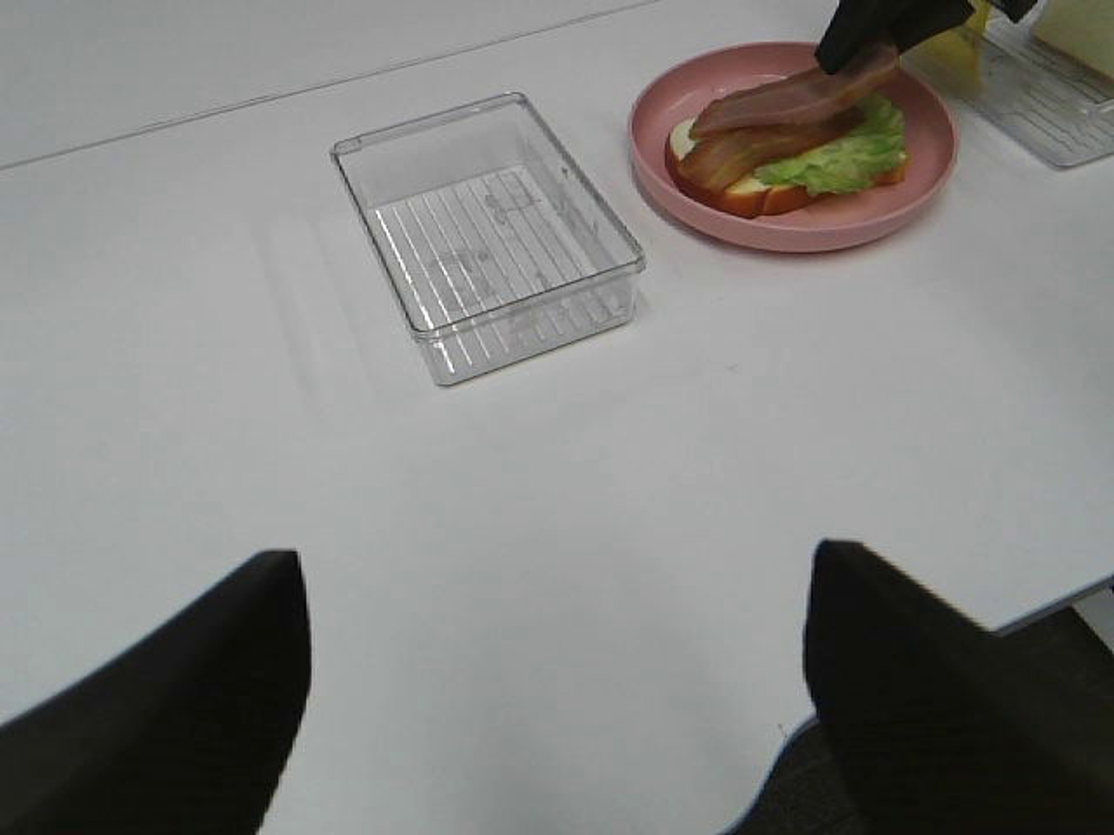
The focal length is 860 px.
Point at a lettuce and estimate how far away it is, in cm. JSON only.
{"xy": [845, 166], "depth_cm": 53.9}
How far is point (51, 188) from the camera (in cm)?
61.0
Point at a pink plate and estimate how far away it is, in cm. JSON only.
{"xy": [845, 221], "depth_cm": 53.4}
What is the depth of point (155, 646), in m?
0.09
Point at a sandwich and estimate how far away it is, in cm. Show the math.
Location: (813, 134)
Edge pixels: (676, 182), (899, 108)
Size in the image = sqrt((899 - 676)**2 + (182 - 108)**2) = 235 px
True size ~ 15.4 cm
Depth = focal length * true size / size in the image = 860 * 15.4 / 235 = 56.4 cm
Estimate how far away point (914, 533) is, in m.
0.40
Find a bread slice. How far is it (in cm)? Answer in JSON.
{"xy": [749, 199], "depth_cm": 53.3}
